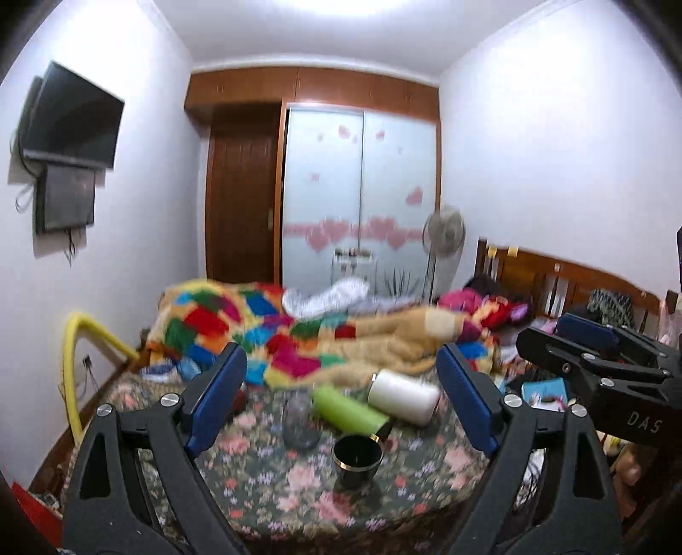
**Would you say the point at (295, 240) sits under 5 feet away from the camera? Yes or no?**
no

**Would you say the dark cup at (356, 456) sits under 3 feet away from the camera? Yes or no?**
yes

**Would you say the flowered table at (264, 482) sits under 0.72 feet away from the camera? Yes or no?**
no

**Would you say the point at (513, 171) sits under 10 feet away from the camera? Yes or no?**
yes

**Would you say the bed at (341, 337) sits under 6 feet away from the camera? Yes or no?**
yes

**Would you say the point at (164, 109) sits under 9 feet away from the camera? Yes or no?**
yes

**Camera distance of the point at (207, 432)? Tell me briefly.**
The point at (207, 432) sits about 0.2 feet away.

